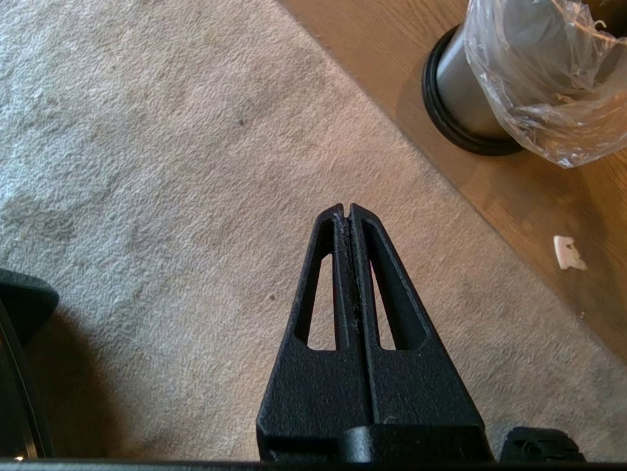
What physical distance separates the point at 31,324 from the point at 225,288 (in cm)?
28.2

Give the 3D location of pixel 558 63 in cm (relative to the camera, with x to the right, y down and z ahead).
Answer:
(24.5, -17.2, 42.8)

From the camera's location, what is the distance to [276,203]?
681mm

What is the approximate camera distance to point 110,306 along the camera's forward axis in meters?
0.651

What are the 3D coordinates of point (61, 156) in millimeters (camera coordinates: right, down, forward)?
(-405, -127, 678)

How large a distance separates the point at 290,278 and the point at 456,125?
1.195ft

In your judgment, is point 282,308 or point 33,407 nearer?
point 33,407

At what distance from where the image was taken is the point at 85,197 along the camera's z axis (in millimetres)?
670

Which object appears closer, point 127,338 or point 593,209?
point 127,338

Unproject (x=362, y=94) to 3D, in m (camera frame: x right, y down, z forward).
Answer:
(0.080, -0.233, 0.711)

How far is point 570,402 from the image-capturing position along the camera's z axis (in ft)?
2.157

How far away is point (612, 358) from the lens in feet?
2.197

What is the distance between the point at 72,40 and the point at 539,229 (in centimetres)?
82.9

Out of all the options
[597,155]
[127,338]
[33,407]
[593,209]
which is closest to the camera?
[33,407]

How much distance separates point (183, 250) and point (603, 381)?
0.692 m

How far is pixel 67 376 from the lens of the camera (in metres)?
0.637

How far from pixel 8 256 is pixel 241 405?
1.417 ft

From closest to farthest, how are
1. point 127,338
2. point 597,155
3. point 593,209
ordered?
point 597,155 < point 127,338 < point 593,209

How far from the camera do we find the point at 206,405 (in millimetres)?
637

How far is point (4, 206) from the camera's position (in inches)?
26.21

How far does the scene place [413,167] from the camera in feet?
2.289

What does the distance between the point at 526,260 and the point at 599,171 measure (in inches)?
7.75
